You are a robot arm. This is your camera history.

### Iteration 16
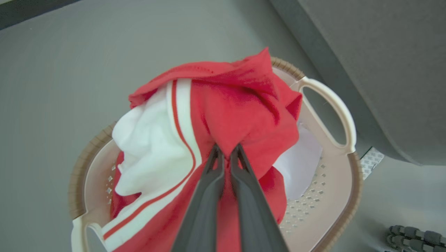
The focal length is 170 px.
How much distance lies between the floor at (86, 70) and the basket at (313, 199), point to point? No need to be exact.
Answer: Approximately 435 mm

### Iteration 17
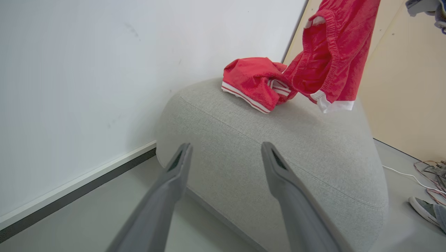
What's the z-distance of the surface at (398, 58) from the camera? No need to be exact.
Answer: Approximately 1093 mm
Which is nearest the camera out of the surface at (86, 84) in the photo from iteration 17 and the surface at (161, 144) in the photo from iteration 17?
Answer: The surface at (86, 84) in the photo from iteration 17
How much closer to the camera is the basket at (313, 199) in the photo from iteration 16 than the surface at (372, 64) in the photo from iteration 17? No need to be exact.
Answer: 946 mm
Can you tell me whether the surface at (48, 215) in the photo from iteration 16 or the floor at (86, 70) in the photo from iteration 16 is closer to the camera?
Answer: The surface at (48, 215) in the photo from iteration 16
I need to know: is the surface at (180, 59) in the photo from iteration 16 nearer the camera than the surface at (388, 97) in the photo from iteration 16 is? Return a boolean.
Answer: False
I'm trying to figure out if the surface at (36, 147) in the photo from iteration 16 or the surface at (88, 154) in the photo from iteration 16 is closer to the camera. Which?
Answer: The surface at (88, 154) in the photo from iteration 16
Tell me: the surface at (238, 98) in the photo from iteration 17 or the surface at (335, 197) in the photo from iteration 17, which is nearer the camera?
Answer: The surface at (335, 197) in the photo from iteration 17
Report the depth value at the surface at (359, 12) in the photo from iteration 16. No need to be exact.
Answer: Approximately 223 mm
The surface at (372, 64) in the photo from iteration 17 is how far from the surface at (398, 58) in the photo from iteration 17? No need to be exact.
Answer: Approximately 148 mm
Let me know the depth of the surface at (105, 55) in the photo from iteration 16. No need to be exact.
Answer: Approximately 314 mm
